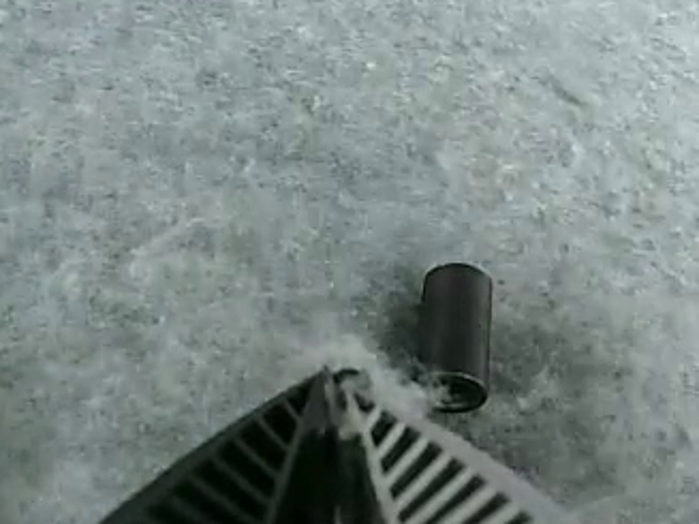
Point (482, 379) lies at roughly 22.1 centimeters from the camera.
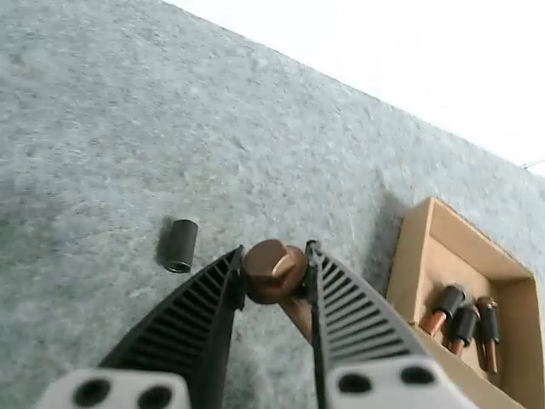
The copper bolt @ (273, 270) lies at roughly 11.8 centimeters from the camera.
